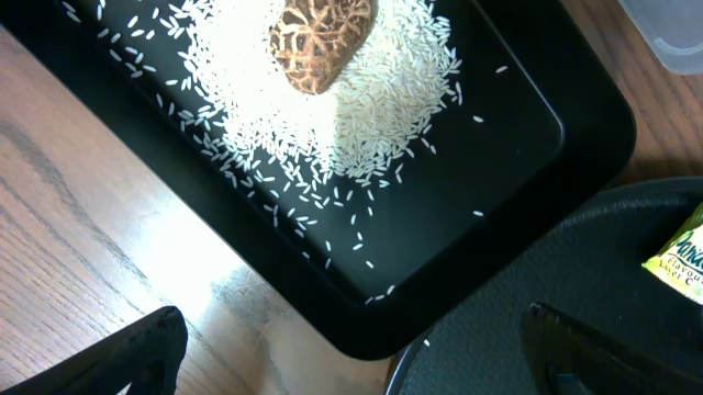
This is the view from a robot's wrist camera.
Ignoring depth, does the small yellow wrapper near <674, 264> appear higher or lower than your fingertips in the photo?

higher

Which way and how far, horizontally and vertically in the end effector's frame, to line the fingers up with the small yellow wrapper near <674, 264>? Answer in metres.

0.198 m right; 0.060 m down

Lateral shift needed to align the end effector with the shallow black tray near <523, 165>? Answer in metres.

0.101 m right

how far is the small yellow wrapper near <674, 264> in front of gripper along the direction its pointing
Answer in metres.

0.107 m

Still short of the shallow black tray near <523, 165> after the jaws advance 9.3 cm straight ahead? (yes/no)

yes

